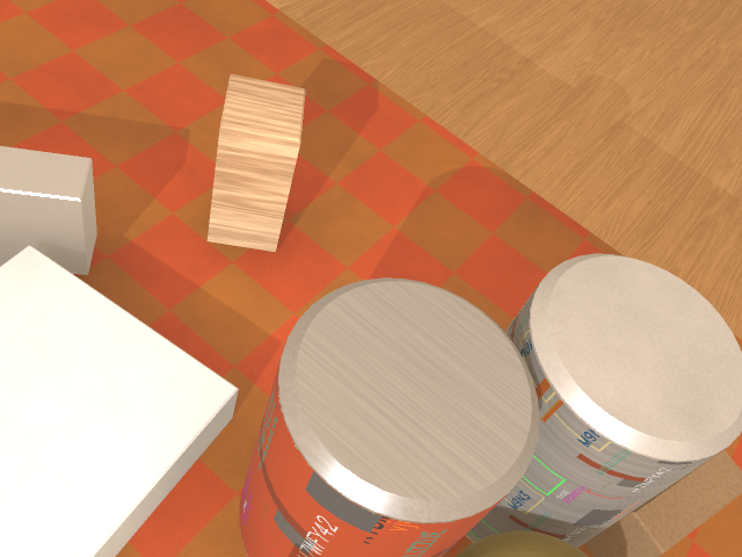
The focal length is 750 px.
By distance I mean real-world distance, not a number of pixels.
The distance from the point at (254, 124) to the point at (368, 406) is 14.7 cm.
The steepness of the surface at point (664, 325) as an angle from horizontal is 0 degrees.
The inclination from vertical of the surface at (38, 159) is 90 degrees.
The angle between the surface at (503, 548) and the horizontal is 51 degrees.
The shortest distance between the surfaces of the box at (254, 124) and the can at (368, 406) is 9.0 cm.
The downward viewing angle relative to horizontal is 51 degrees.
